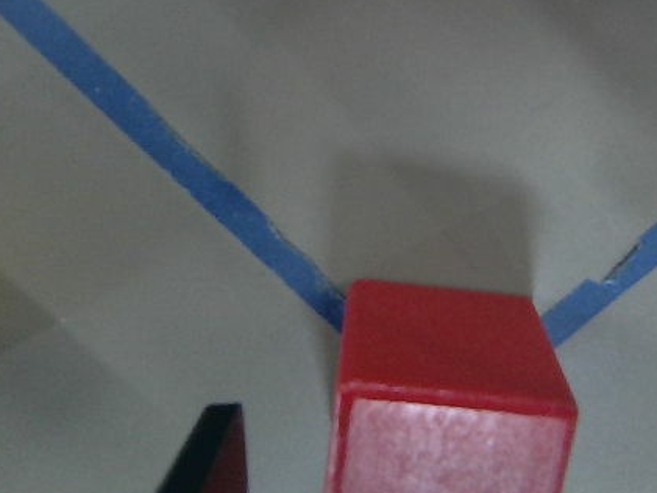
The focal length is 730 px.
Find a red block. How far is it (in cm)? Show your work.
Pixel: (456, 407)
Edge pixels: (337, 403), (572, 429)
Span in pixels = √((572 - 337)² + (429 - 403)²) = 236 px
Physical span ≈ 4.8 cm
Depth = focal length · physical span / span in pixels = 730 · 4.8 / 236 = 14.8 cm
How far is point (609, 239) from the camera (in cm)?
18.8
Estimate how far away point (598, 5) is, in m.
0.171
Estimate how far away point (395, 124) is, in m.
0.179
